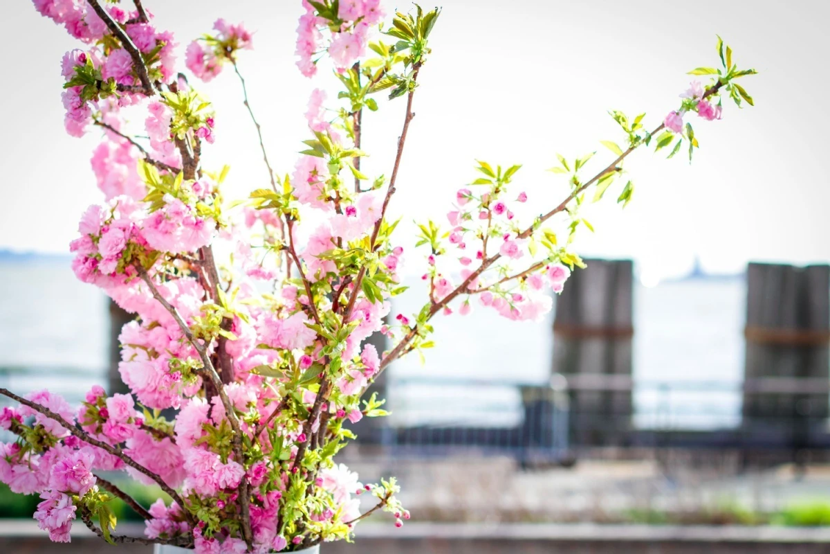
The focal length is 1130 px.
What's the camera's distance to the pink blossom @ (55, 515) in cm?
97.9
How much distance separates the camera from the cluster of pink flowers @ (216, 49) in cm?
105.9
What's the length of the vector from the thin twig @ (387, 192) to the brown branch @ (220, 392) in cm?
23.3
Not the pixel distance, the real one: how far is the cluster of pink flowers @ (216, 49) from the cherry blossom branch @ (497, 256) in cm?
32.6
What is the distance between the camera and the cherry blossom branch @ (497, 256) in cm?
106.4
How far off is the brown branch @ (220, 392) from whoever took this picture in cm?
101.7
